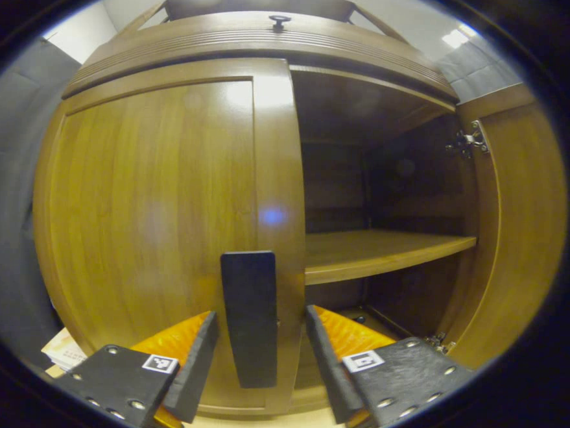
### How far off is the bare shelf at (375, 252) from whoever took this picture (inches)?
9.0

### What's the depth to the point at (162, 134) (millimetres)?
137

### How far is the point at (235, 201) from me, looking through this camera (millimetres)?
150

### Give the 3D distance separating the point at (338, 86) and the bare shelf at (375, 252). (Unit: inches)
9.2

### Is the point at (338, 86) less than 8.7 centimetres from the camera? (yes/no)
no

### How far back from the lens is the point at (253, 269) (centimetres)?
13.2

